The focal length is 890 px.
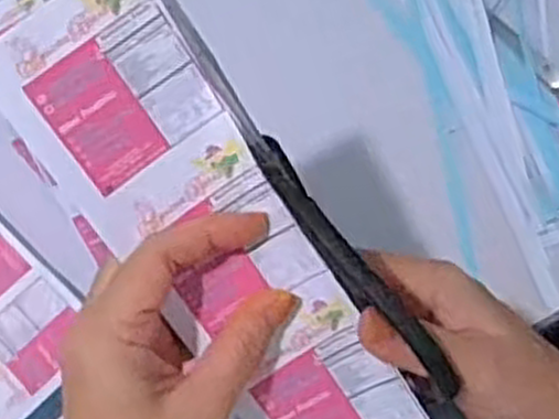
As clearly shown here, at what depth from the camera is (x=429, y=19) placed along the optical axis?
0.59 meters

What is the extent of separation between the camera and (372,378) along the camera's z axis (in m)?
0.36

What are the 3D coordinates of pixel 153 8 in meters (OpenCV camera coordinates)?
(-0.046, -0.073, 0.326)

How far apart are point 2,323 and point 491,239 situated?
0.29 meters

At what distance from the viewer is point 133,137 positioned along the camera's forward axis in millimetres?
335

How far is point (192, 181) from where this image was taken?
34.3 cm

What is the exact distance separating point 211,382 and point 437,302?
10.5cm

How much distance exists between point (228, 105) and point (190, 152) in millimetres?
23

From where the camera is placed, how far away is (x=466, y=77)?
0.57m

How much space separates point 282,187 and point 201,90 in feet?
0.16

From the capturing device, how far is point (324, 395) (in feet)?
1.19

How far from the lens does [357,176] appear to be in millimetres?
549

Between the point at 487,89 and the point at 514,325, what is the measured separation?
0.24 m

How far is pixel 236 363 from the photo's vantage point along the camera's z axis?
0.34 m

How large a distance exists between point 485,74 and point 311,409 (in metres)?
0.29

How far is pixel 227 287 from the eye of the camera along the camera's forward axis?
1.165 feet

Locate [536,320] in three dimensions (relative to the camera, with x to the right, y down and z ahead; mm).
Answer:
(152, 66, 529)

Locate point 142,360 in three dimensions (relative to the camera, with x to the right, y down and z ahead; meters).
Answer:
(-0.050, 0.055, 0.317)

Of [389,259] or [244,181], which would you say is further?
[389,259]
